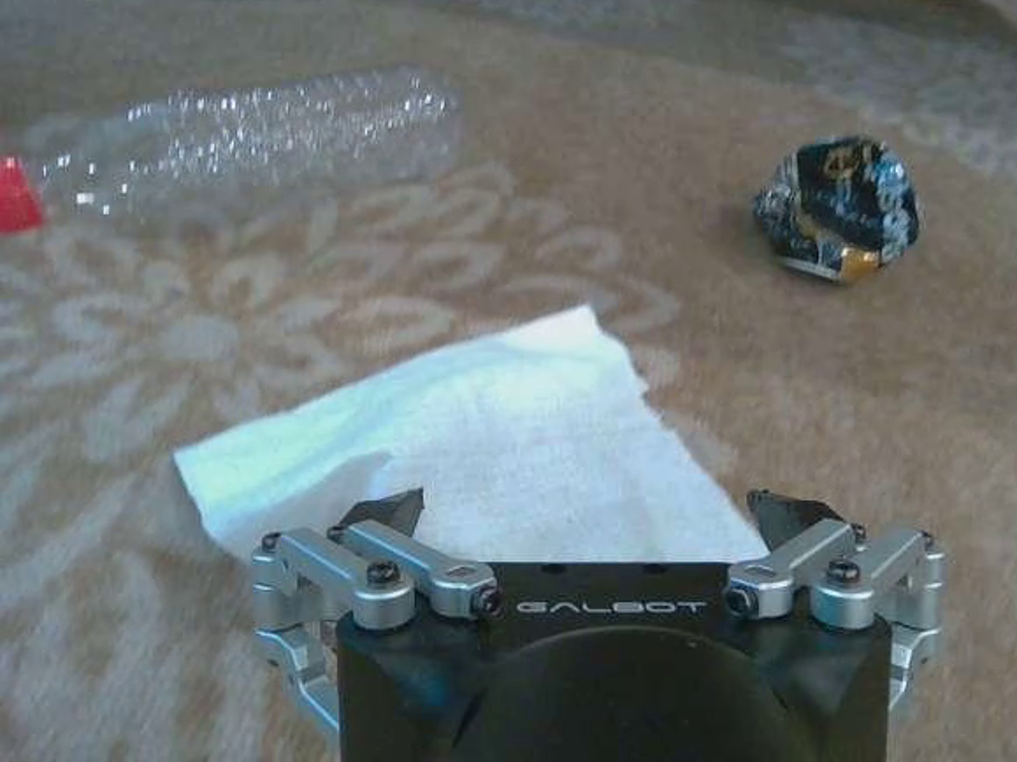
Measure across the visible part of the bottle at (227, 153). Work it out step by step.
Real size ≈ 6.2 cm
Edges: (221, 92), (234, 215)
Size in the image = √((234 - 221)² + (215 - 92)²) = 124 px
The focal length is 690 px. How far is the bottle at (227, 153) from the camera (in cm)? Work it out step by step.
Distance = focal length · real size / size in the image = 690 · 6.2 / 124 = 34.5 cm
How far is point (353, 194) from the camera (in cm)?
40.0
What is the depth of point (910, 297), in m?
0.40
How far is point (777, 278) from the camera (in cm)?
39.7
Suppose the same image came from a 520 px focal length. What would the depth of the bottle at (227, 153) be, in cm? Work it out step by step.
Distance = focal length · real size / size in the image = 520 · 6.2 / 124 = 26.0 cm
